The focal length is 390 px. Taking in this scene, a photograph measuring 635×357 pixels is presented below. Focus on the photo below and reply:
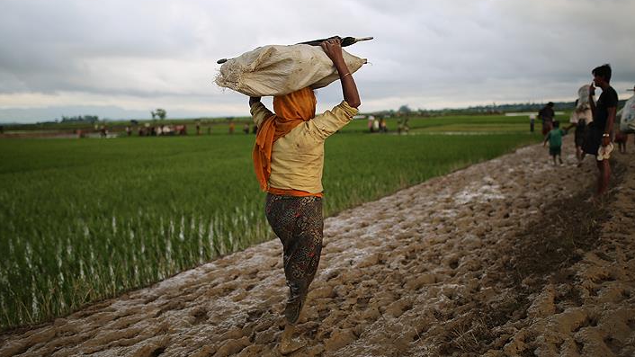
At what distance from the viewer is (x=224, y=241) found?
5.92 m

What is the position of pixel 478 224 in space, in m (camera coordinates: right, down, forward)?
(2.13, 0.61, 5.23)

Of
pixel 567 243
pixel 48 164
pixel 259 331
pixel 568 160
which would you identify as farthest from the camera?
pixel 48 164

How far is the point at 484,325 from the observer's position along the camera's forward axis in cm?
259

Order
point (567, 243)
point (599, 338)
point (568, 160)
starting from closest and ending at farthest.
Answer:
point (599, 338)
point (567, 243)
point (568, 160)

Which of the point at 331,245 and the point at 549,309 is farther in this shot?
the point at 331,245

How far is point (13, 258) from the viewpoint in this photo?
5143 millimetres

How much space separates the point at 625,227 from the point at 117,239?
6.30 metres

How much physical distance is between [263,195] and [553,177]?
6.21 meters

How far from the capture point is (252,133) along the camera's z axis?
41.2 meters

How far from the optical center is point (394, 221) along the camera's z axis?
600cm

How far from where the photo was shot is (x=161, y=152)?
21.4 m

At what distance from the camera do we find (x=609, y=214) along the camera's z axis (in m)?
4.34

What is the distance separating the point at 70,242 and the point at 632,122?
29.9ft

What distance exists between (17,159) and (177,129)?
2785 centimetres

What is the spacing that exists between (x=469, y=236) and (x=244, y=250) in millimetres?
2966

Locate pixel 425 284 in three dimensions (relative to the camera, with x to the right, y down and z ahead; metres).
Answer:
(0.98, 0.96, 3.56)

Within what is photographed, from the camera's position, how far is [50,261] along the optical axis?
4.87 m

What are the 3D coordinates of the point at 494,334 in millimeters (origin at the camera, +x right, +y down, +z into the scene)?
(1106, 980, 2450)

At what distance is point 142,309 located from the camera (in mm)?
3736

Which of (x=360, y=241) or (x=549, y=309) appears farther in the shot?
(x=360, y=241)

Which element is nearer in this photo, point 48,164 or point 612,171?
point 612,171

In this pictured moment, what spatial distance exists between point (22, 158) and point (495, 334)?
22.4 meters
